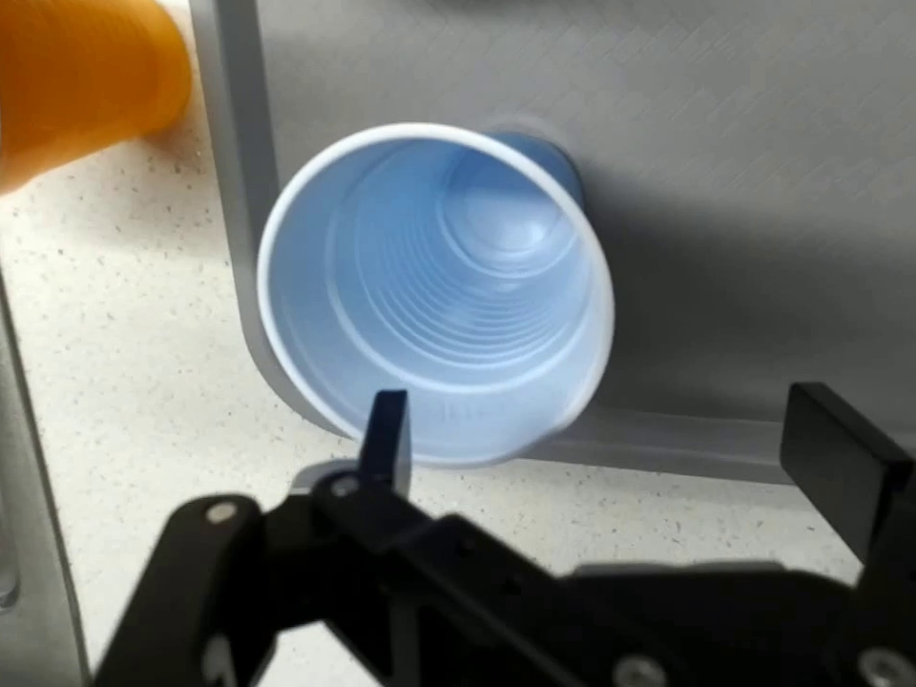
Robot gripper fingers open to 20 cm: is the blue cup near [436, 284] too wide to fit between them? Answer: no
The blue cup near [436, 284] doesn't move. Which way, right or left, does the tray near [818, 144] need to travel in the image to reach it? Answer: left
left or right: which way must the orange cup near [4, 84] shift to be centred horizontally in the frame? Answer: right
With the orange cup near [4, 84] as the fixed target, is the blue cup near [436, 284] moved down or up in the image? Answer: up
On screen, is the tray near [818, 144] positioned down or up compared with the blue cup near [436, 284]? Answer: up
